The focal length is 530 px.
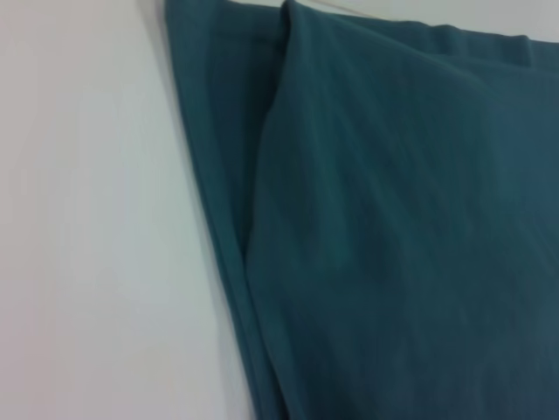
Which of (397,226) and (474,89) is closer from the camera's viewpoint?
(397,226)

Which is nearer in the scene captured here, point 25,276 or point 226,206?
point 25,276

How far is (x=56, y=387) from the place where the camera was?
0.568ft

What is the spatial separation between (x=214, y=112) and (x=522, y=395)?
0.192 m

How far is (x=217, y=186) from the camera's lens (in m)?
0.226

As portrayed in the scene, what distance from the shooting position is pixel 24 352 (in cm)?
17.3

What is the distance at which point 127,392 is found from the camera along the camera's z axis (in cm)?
18.1

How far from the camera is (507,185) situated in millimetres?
299

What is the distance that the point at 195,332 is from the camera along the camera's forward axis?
0.652 ft

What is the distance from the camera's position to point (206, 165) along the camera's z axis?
0.227 metres

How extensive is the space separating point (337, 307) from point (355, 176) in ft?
0.221

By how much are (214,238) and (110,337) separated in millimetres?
55

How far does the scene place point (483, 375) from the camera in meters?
0.240

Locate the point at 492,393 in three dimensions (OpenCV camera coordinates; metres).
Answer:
(0.097, 0.080, 0.240)

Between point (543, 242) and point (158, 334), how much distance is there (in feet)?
0.709

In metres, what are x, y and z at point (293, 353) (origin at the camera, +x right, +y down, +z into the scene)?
(0.008, 0.055, 0.211)

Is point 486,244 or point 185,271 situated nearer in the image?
point 185,271
